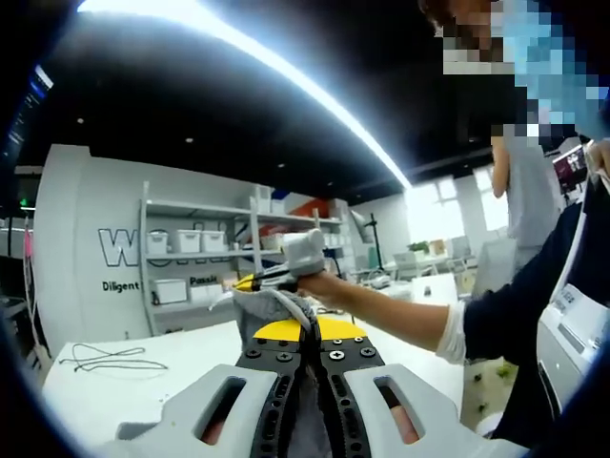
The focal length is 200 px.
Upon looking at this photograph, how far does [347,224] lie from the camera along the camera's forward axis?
5372 mm

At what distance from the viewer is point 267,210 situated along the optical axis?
10.094ft

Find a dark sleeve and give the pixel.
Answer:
(519, 310)

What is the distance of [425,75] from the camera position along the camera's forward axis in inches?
61.84

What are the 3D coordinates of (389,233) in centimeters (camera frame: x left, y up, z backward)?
(-244.4, -16.2, -580.4)

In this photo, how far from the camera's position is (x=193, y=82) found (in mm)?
1289

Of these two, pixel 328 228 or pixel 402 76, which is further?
pixel 328 228

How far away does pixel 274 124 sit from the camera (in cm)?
228.5

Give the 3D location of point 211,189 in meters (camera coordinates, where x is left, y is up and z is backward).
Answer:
(1.579, 0.623, -2.971)

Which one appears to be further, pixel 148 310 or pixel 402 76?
pixel 402 76

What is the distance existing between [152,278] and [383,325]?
2.739 m

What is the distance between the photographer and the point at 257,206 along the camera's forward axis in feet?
9.627

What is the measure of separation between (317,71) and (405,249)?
5204 mm

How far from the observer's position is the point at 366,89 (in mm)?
1935

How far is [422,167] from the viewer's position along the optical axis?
13.642 ft

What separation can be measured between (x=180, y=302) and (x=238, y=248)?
1149 millimetres

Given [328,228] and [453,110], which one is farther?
[328,228]

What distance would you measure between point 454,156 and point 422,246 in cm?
233.2
